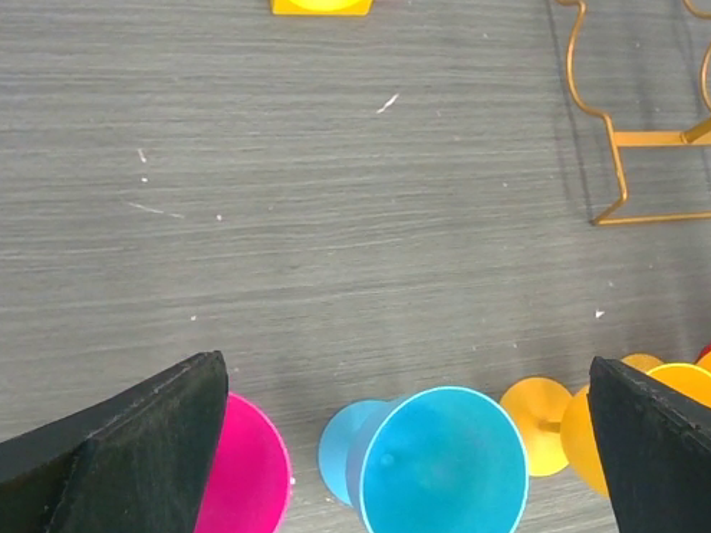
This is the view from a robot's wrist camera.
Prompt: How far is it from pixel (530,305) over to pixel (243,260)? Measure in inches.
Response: 8.8 in

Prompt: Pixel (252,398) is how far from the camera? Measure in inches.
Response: 16.9 in

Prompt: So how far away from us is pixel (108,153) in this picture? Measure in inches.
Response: 17.5 in

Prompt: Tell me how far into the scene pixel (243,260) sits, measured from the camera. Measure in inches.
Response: 17.6 in

